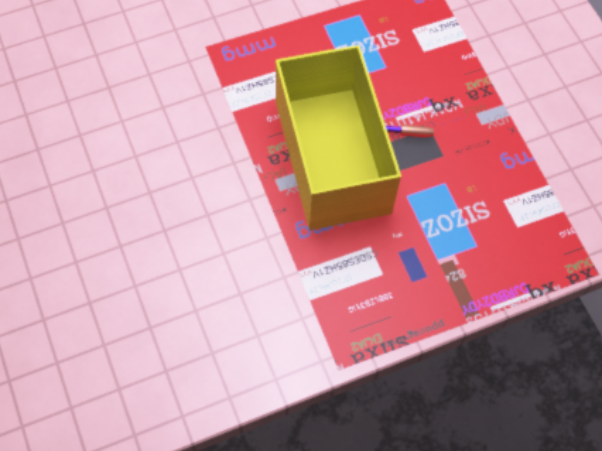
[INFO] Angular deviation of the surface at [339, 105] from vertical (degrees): 90°
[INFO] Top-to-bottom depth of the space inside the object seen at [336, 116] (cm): 7.5cm
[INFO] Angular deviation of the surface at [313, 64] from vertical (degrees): 0°
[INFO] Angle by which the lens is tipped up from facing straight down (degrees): 26°
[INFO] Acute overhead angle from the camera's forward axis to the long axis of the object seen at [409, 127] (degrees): 88°
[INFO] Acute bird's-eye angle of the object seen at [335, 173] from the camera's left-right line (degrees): 77°
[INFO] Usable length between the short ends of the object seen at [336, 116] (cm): 14.4cm
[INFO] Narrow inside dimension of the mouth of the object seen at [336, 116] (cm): 7.8cm
